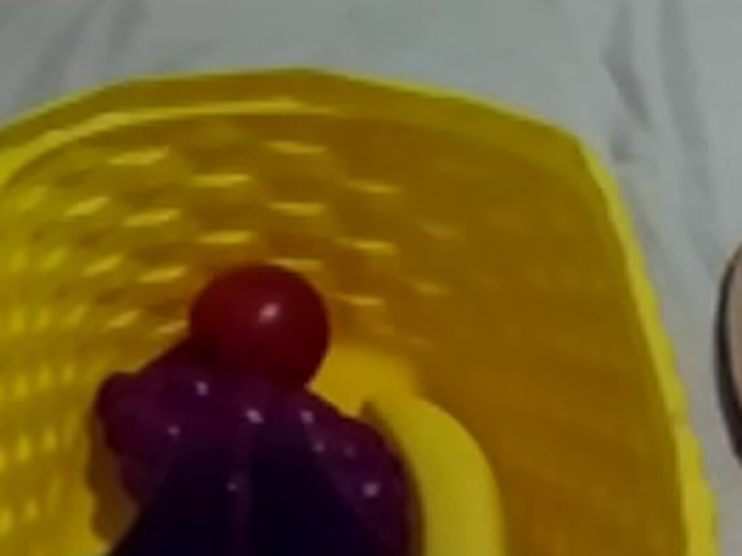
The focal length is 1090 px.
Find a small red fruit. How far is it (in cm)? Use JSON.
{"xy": [257, 318], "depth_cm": 35.6}
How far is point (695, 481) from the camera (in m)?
0.213
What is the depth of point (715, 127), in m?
0.499
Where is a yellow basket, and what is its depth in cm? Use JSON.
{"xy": [400, 189], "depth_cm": 36.9}
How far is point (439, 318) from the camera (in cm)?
37.1
